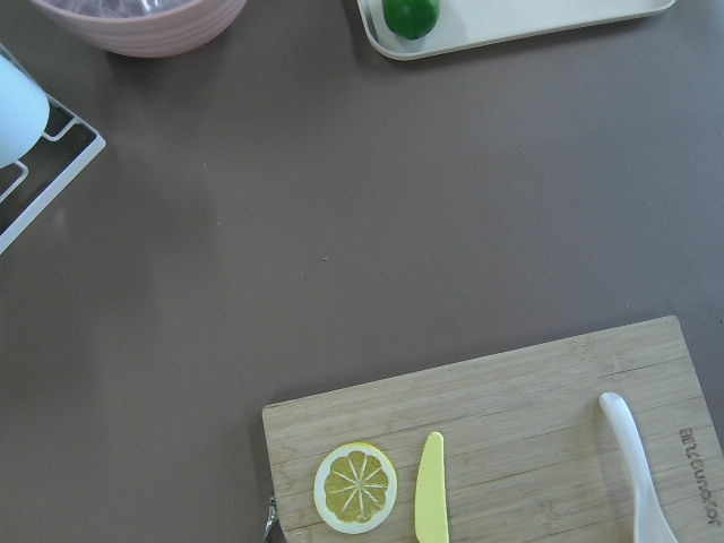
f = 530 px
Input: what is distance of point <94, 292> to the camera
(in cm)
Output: 40.1 centimeters
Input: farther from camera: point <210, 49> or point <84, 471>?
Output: point <210, 49>
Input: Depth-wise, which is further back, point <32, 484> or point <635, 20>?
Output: point <635, 20>
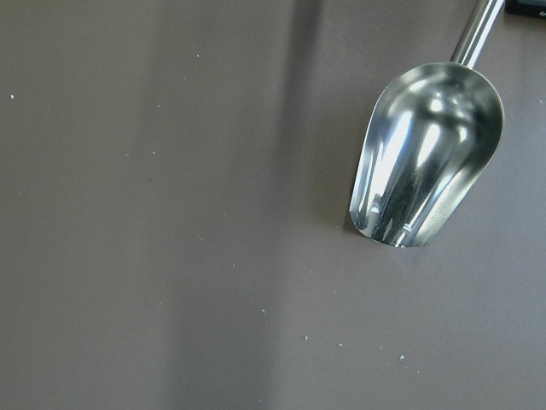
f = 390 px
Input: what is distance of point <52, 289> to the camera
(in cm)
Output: 35.0 centimeters
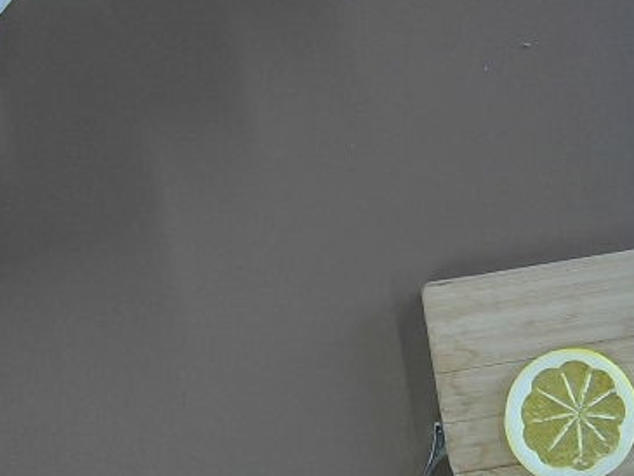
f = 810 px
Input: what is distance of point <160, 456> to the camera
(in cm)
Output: 37.3 centimeters
